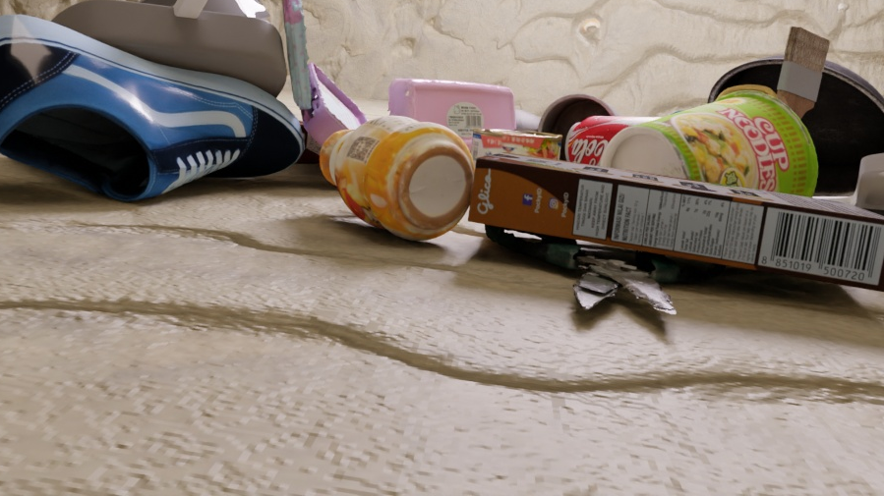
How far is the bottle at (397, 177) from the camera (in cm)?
50.2
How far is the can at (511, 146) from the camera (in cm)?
86.9
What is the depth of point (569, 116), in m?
0.929
